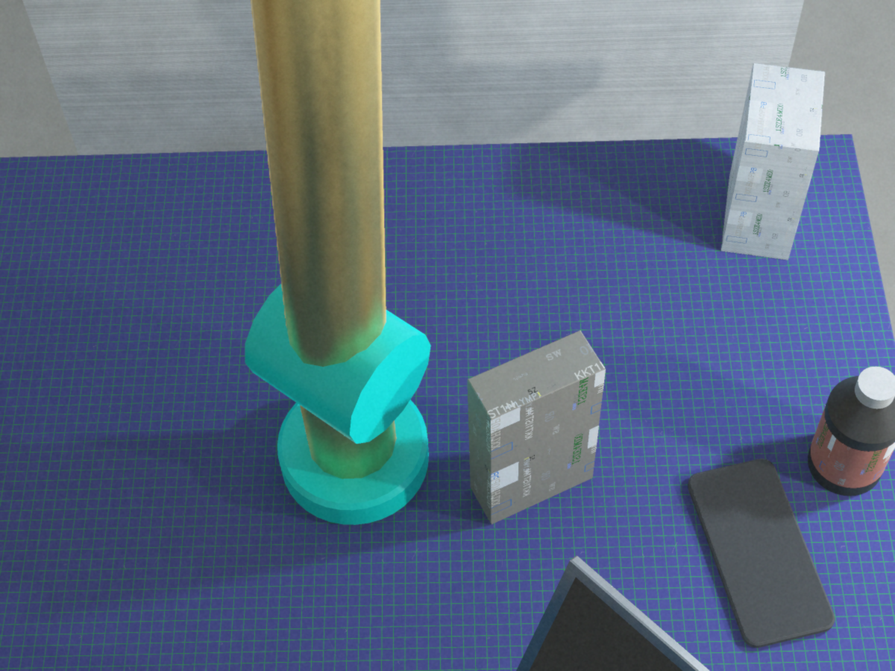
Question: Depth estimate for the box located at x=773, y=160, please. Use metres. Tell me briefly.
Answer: Depth: 1.27 meters.

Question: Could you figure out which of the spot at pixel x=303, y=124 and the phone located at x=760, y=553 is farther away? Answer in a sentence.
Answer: The phone located at x=760, y=553 is further.

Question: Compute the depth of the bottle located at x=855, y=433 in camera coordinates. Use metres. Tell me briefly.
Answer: 1.17 meters from the camera.

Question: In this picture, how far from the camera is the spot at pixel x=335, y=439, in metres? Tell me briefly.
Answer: Depth: 1.17 meters.

